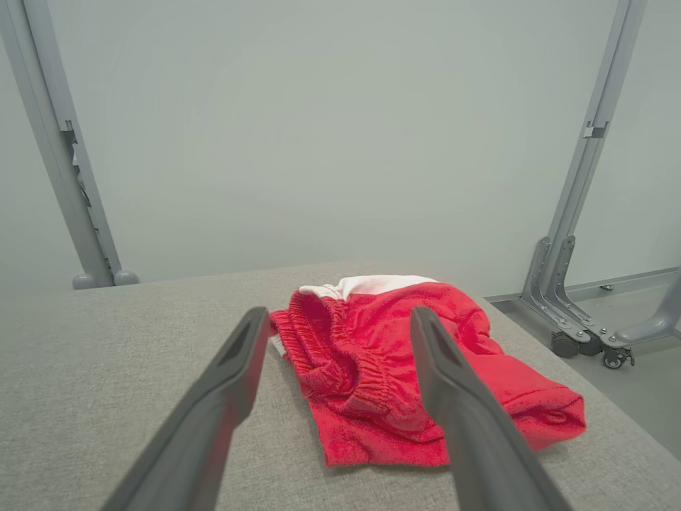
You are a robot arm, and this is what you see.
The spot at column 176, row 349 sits 0.258 metres from the camera.
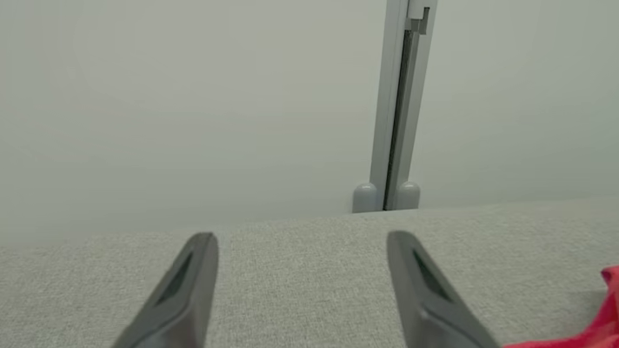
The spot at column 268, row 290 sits 0.267 metres from the camera.
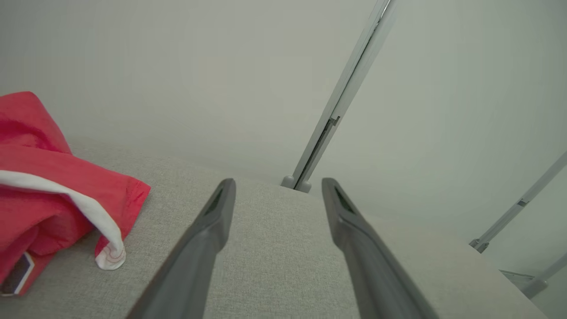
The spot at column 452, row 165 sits 0.861 metres from the camera.
